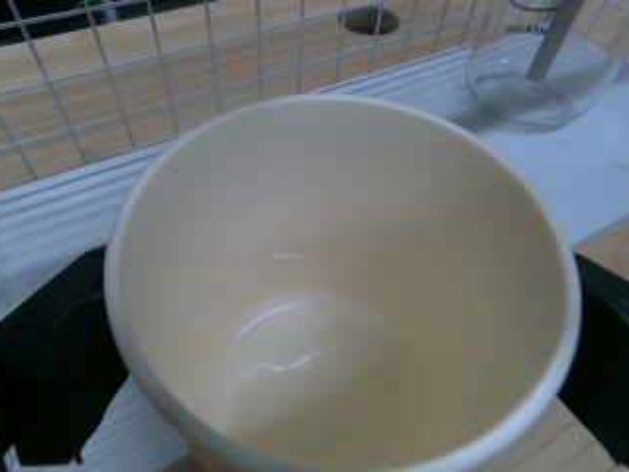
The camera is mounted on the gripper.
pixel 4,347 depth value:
2 inches
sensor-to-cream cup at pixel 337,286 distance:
5 inches
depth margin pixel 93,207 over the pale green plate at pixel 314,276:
not in frame
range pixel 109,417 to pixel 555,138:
10 inches
